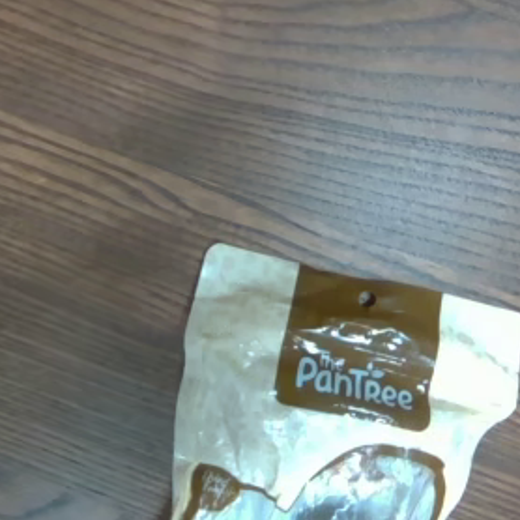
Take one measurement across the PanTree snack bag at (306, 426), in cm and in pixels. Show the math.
True size ~ 14.0 cm
Endpoints: (178, 408), (475, 451)
Size in the image = sqrt((475 - 178)**2 + (451 - 408)**2) = 300 px
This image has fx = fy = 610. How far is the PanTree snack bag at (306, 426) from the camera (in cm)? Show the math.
Distance = focal length * true size / size in the image = 610 * 14.0 / 300 = 28.5 cm
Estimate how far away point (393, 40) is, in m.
0.286
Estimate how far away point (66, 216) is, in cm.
28.8
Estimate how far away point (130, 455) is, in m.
0.291
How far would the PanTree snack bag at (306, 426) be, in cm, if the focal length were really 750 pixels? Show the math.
Distance = focal length * true size / size in the image = 750 * 14.0 / 300 = 35.0 cm
